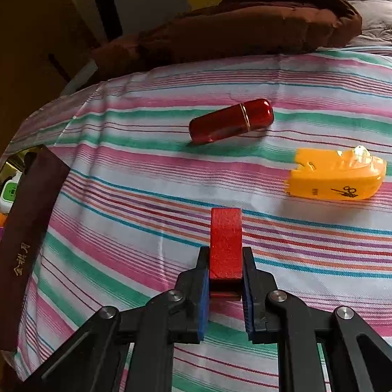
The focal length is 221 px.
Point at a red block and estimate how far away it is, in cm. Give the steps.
Location: (225, 243)
Edges: (226, 208), (226, 297)
Size in pixels = 297 − 208 = 89 px
Physical size ≈ 4.6 cm
Depth = focal length × physical size ÷ size in pixels = 221 × 4.6 ÷ 89 = 11.4 cm
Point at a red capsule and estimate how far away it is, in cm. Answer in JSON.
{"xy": [230, 120], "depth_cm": 17.4}
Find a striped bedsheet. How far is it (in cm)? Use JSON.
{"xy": [332, 266], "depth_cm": 12.0}
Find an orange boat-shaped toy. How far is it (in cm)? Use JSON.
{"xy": [336, 176], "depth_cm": 12.5}
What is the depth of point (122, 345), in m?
0.06
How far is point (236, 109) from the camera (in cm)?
17.2
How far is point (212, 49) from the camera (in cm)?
25.9
